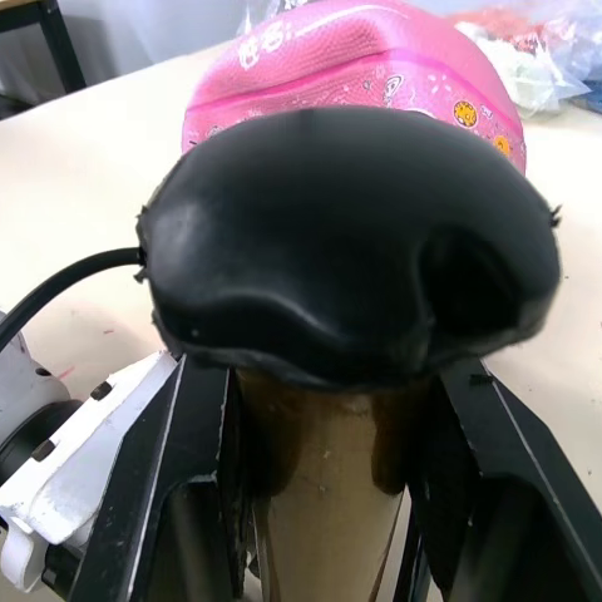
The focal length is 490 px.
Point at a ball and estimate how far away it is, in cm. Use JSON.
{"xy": [368, 75], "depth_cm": 16.5}
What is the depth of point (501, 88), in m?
0.188
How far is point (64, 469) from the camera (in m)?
0.134
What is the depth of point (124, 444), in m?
0.062
